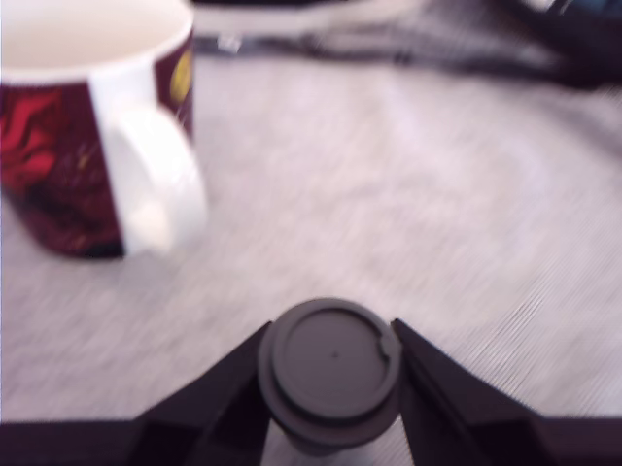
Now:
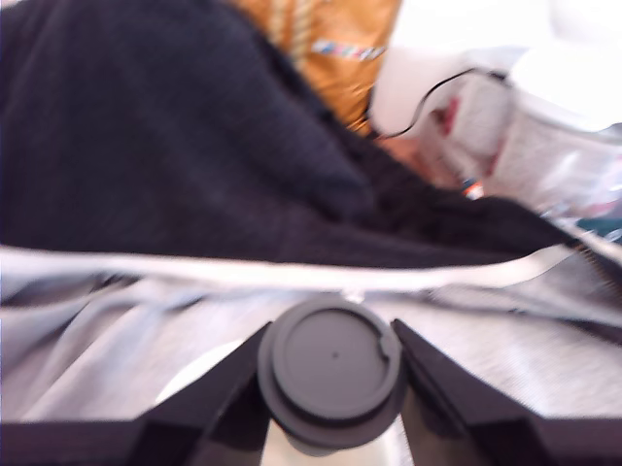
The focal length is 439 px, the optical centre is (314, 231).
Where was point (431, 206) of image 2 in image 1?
out of view
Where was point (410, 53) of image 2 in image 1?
out of view
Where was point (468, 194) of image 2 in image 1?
out of view
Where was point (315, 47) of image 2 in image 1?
out of view
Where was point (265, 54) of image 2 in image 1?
out of view
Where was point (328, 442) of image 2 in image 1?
moved
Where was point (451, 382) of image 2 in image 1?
on the gripper
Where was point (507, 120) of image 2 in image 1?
out of view
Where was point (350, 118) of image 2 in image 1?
out of view
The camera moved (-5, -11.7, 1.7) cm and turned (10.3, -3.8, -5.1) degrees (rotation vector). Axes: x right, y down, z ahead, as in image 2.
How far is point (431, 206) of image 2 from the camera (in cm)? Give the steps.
Match in image 1: out of view, so can't triangulate
Estimated depth ≈ 33.9 cm
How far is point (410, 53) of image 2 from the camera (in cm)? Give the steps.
Match in image 1: out of view, so can't triangulate
Estimated depth ≈ 40.4 cm
